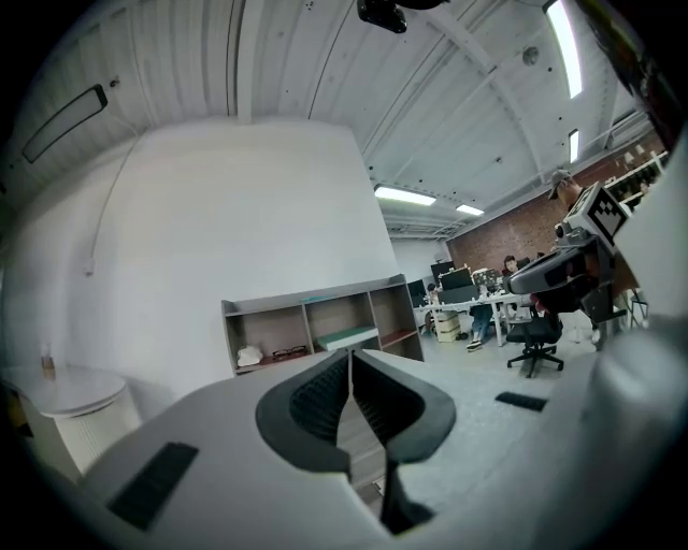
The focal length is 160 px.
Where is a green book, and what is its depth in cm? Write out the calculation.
Pixel: (346, 338)
Edges: (320, 344), (377, 329)
Apparent size = sqrt((377 - 320)^2 + (344 - 329)^2) = 59 px
Real size ≈ 24.8 cm
Depth = focal length * real size / apparent size = 160 * 24.8 / 59 = 67.3 cm
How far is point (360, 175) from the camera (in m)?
1.128
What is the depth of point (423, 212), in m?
3.330
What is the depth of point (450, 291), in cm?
245.1
